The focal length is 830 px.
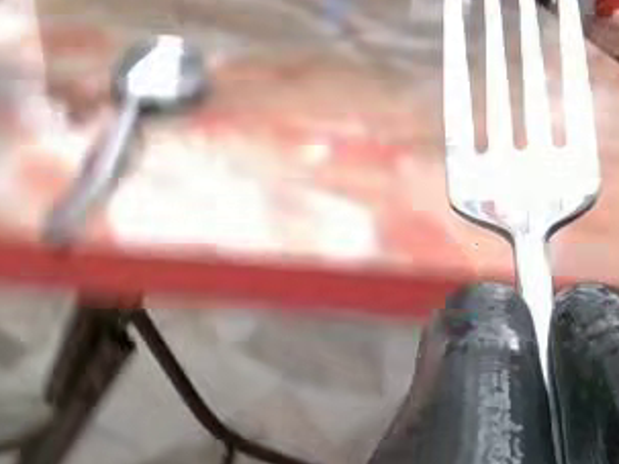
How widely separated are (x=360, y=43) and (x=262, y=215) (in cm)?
31.6

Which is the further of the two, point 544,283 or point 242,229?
point 242,229

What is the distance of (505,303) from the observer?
0.282 feet

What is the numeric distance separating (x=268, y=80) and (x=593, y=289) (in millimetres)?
368

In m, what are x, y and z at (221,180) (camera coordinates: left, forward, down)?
(0.031, 0.301, -0.018)

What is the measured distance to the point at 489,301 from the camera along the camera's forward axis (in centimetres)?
8.7

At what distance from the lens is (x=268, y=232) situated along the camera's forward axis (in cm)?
26.2

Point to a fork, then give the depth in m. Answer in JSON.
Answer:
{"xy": [526, 187], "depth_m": 0.124}

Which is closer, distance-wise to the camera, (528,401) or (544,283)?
(528,401)

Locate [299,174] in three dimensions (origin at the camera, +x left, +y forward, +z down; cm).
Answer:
(0.4, 31.1, -2.1)

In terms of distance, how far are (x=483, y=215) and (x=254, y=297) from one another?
0.144m

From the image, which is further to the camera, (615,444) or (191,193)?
(191,193)

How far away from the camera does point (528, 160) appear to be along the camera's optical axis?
127mm

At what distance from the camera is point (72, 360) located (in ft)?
1.999

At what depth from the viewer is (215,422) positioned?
3.602 ft

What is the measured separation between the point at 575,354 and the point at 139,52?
34.4cm

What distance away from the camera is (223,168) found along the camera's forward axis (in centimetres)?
31.2

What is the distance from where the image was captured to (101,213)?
0.264 m
